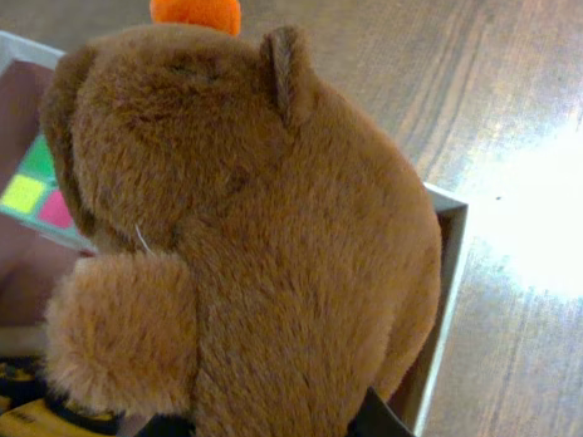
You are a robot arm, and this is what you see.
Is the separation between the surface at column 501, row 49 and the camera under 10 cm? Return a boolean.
False
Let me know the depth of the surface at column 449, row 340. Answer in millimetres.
Looks like 214 mm.
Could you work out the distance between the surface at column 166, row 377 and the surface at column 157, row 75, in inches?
Roughly 2.1 in.
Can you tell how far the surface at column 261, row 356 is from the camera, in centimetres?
It's roughly 6.5 cm from the lens.
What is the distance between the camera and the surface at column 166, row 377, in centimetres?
The surface at column 166, row 377 sits about 6.3 cm away.
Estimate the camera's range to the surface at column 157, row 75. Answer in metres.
Around 0.073 m.
